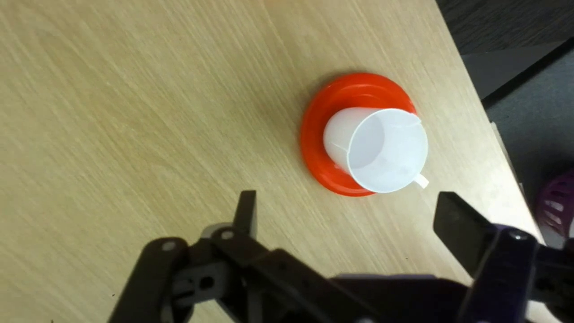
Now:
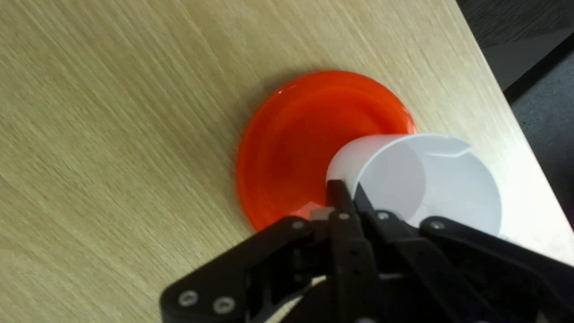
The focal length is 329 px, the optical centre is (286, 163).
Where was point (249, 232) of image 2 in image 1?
[302, 171]
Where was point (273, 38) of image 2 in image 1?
[327, 48]
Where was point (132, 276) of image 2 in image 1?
[229, 190]
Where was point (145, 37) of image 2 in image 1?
[251, 45]
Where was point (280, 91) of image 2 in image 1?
[329, 86]
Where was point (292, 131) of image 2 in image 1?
[333, 108]
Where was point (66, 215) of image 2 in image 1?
[195, 149]
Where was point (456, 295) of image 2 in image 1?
on the gripper
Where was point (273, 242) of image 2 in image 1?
on the gripper
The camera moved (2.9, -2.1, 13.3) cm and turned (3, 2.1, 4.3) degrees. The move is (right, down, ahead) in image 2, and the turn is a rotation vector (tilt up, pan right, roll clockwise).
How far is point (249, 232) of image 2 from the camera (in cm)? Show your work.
In image 1: (302, 171)
Lens distortion: small
Without the rotation = (302, 171) rotated by (-3, -2.1, -4.3) degrees = (291, 187)
Parallax in y = 187 − 232 = -45 px
Pixels from centre = 187 − 163 = 24 px
Depth = (focal length × move down − pixels from centre × move ahead) / parallax = (329 × (-2.1) − 24 × 13.3) / (-45) = (-690.9 − 319.2) / (-45) = -1010.1 / (-45) = 22.4 cm
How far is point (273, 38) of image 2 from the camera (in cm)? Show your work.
In image 1: (327, 48)
Lens distortion: small
Without the rotation = (327, 48) rotated by (-3, -2.1, -4.3) degrees = (306, 65)
Parallax in x = 306 − 273 = 33 px
Pixels from centre = 306 − 286 = 20 px
Depth = (focal length × move right − pixels from centre × move ahead) / parallax = (329 × 2.9 − 20 × 13.3) / 33 = (954.1 − 266) / 33 = 688.1 / 33 = 20.9 cm
